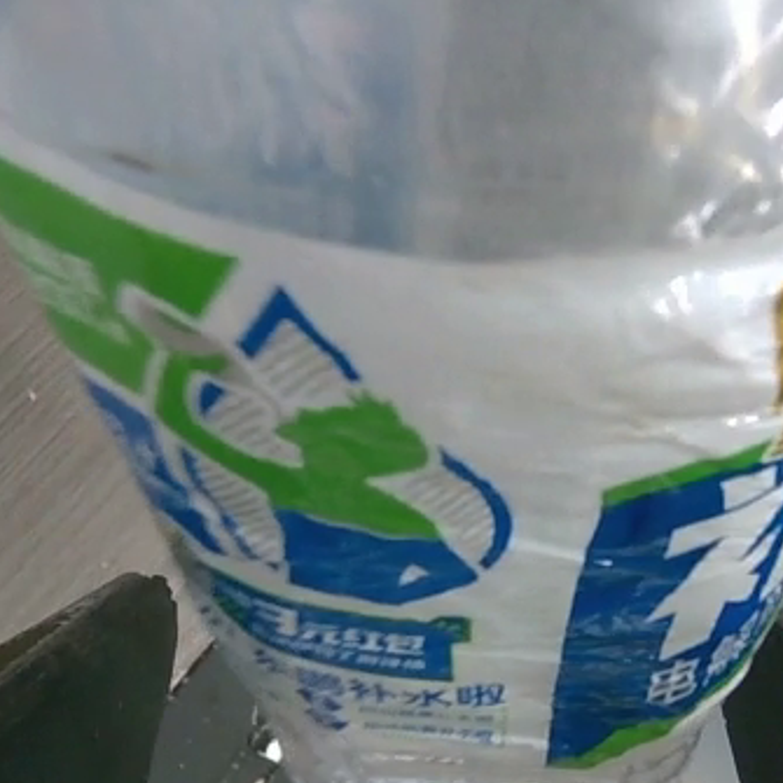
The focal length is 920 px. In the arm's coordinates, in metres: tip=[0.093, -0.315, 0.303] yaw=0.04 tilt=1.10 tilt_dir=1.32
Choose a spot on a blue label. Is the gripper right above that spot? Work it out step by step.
Blue label: pixel (683, 569)
Where the gripper would land: (119, 614)
Offset right in the picture ≈ -0.022 m, after correcting for the viewing angle (in raw pixels, the point is right of the landing spot)
Offset up in the picture ≈ 0.000 m
Picture right, in the arm's axes = (cos(yaw), sin(yaw)) = (cos(0.04), sin(0.04)) = (0.999, 0.040)
Picture up, in the arm's axes = (-sin(yaw), cos(yaw)) = (-0.040, 0.999)
Move = offset right · picture right + offset up · picture up = -0.022 · (0.999, 0.040) + 0.000 · (-0.040, 0.999) = (-0.022, -0.001) m
Target = tip + move = (0.093, -0.315) + (-0.022, -0.001) = (0.071, -0.316) m
Distance to move = √((-0.022)² + (-0.001)²) = 0.022 m
Lined up (within 0.02 m)? 0.022 ≥ 0.02, so no
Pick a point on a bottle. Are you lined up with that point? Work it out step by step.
Bottle: pixel (487, 265)
Where the gripper would land: (119, 614)
Offset right in the picture ≈ -0.046 m, after correcting for the viewing angle (in raw pixels, the point is right of the landing spot)
Offset up in the picture ≈ 0.017 m
Picture right, in the arm's axes = (cos(yaw), sin(yaw)) = (cos(0.04), sin(0.04)) = (0.999, 0.040)
Picture up, in the arm's axes = (-sin(yaw), cos(yaw)) = (-0.040, 0.999)
Move = offset right · picture right + offset up · picture up = -0.046 · (0.999, 0.040) + 0.017 · (-0.040, 0.999) = (-0.047, 0.015) m
Target = tip + move = (0.093, -0.315) + (-0.047, 0.015) = (0.046, -0.300) m
Distance to move = √((-0.047)² + 0.015²) = 0.049 m
Lined up (within 0.02 m)? 0.049 ≥ 0.02, so no
